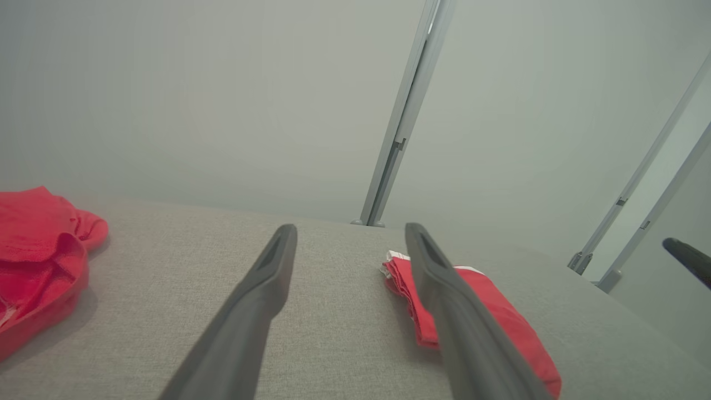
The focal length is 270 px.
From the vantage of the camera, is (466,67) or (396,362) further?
(466,67)

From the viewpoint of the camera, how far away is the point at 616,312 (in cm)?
42.7

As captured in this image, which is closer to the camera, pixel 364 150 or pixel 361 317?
pixel 361 317

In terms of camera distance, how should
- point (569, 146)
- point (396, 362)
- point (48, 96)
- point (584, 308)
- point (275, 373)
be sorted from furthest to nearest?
point (569, 146) > point (48, 96) > point (584, 308) > point (396, 362) > point (275, 373)

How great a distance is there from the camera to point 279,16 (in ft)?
1.819

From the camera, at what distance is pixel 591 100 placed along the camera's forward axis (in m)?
0.802

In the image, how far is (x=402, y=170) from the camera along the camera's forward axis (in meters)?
0.783

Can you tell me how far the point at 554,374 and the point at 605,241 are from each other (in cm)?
112.7

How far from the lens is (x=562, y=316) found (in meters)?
0.372

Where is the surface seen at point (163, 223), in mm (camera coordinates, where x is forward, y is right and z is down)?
(347, -244, 39)

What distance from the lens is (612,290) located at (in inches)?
37.93

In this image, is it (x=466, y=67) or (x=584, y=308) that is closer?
(x=584, y=308)

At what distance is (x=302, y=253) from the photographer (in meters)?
0.354

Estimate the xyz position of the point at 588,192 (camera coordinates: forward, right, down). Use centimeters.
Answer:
(94.9, 83.0, -0.1)

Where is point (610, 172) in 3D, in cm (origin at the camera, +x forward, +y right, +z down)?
(93.2, 90.1, -7.1)

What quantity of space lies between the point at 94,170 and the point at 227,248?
1.632 ft

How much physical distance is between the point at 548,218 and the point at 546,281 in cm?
61.8

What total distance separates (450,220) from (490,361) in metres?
0.881

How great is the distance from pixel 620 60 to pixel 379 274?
3.247ft

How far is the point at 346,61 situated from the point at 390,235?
40.8 centimetres

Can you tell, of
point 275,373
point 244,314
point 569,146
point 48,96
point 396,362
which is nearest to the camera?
point 244,314

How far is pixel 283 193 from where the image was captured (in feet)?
2.348

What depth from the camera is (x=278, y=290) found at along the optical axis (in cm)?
8.1
